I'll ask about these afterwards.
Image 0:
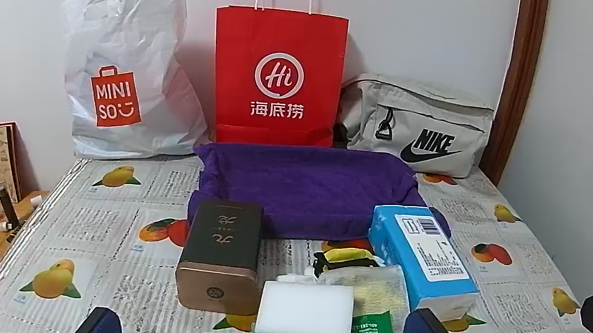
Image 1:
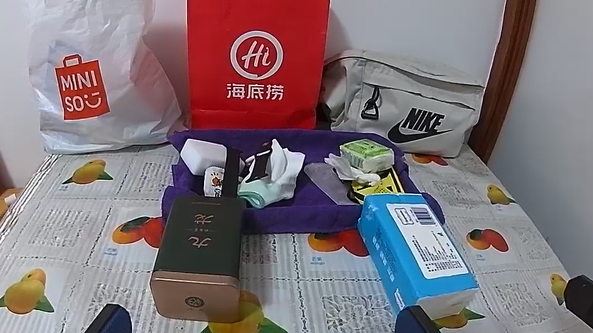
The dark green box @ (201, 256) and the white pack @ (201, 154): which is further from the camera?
white pack

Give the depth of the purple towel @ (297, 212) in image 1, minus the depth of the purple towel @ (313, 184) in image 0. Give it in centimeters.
-15.8

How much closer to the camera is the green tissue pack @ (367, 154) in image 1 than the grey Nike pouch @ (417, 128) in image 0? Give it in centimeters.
13.8

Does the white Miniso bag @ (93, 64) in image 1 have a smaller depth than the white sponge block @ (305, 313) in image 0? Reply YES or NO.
NO

